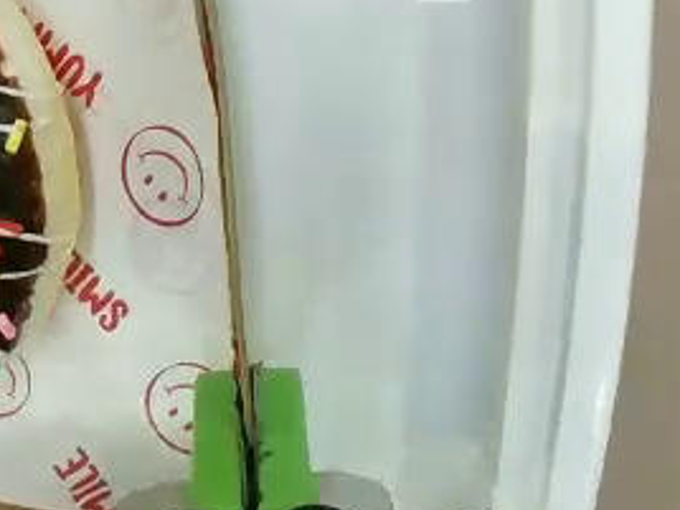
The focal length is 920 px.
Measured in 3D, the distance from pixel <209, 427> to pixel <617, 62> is 83 mm.
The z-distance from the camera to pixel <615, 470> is 189 mm.
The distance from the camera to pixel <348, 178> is 163 mm.
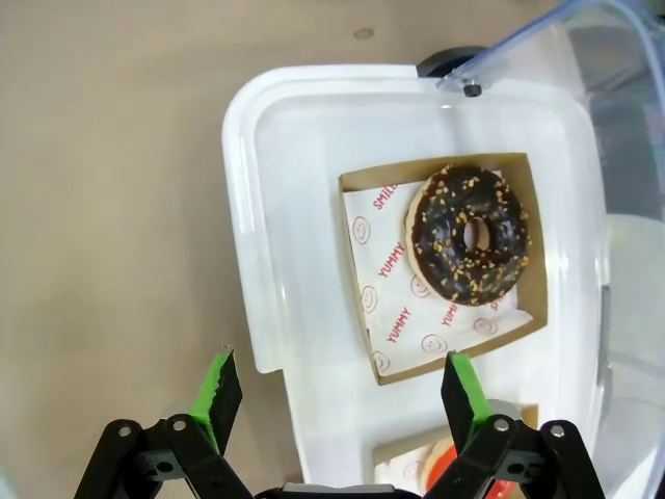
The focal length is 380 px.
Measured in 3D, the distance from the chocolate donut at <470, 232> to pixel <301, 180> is 116 mm.
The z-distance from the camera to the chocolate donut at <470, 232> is 241 mm.
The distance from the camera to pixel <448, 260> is 218 mm.
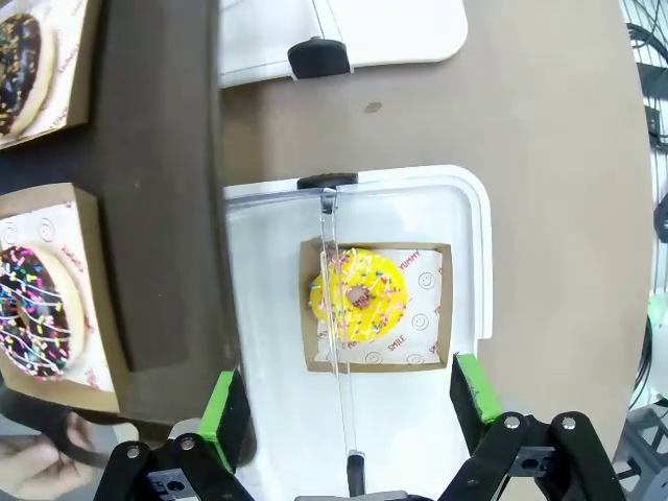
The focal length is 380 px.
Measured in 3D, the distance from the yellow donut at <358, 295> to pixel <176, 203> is 209 mm.
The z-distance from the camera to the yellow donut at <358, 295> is 360 mm.
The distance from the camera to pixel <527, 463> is 88 mm.
